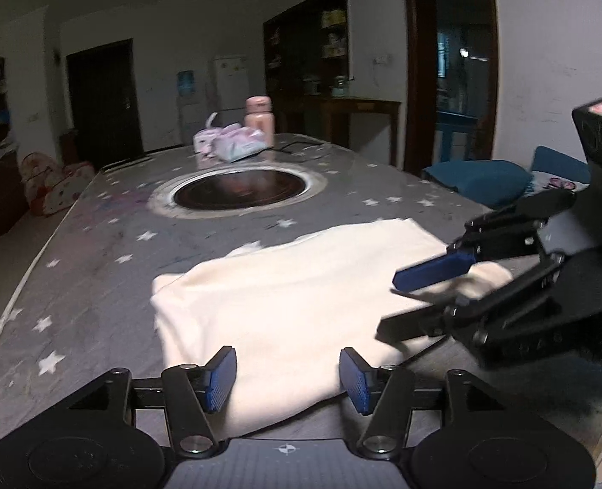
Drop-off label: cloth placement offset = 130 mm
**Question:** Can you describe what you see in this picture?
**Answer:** A cream-white cloth lies on a star-printed grey table with a round dark panel in it, with black gripper parts in the foreground and a room with doorways and shelves behind.

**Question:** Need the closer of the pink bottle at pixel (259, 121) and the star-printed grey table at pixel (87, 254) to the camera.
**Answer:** star-printed grey table

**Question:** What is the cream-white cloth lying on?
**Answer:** The cream-white cloth is lying on a grey table printed with white stars.

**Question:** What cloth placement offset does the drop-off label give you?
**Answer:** The label gives a cloth placement offset of 130 mm.

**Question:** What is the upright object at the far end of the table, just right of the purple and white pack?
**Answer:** It is a pink bottle.

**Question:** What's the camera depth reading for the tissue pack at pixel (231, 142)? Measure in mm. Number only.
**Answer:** 702

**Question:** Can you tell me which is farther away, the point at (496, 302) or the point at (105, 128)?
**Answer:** point at (105, 128)

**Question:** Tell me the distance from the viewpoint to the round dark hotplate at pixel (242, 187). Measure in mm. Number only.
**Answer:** 552

